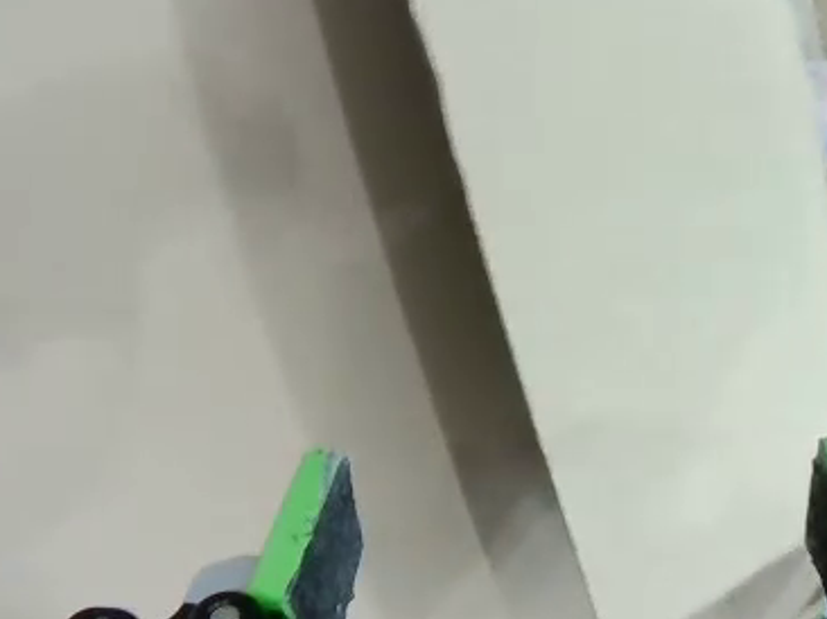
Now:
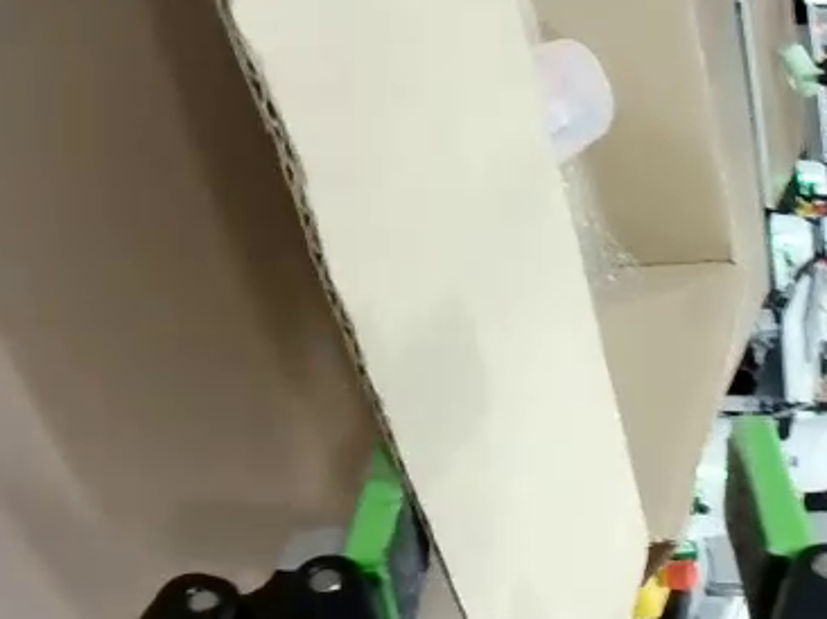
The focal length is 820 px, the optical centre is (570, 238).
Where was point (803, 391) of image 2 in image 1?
out of view
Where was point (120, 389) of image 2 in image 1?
out of view
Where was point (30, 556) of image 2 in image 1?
out of view
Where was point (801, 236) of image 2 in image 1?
out of view
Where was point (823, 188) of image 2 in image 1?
out of view
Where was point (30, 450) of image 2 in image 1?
out of view
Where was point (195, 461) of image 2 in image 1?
out of view
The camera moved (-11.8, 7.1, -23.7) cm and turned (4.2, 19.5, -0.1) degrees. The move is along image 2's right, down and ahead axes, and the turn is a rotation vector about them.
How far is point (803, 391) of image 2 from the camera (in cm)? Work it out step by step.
Same point in image 1: out of view, so can't triangulate
Depth ≈ 261.8 cm
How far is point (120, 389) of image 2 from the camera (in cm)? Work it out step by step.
Same point in image 1: out of view, so can't triangulate
Depth ≈ 20.3 cm
